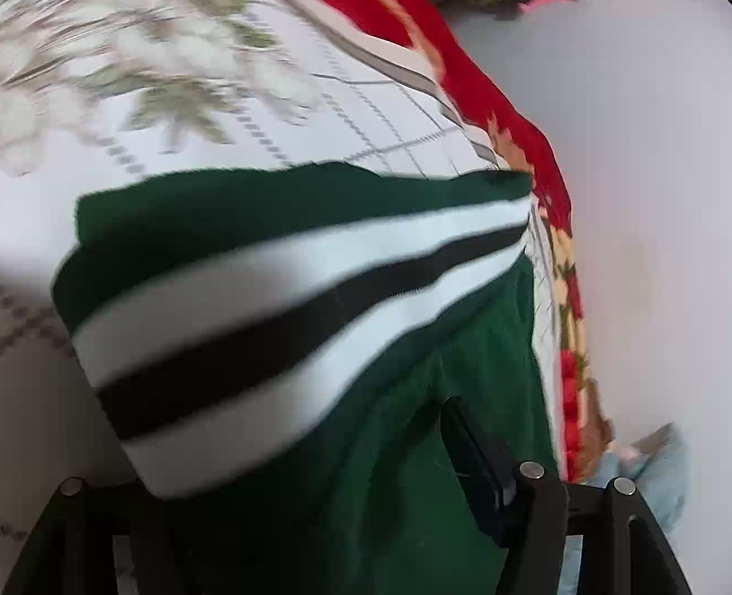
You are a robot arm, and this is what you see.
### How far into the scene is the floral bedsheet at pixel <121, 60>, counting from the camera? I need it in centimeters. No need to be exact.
8 centimeters

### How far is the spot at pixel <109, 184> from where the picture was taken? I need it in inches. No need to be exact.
3 inches

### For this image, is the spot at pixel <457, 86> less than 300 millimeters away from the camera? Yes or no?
No

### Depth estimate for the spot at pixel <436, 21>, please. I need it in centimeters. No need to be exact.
38 centimeters

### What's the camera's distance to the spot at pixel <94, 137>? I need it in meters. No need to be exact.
0.08 meters

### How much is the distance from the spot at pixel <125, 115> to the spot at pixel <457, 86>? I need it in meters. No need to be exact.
0.43 meters

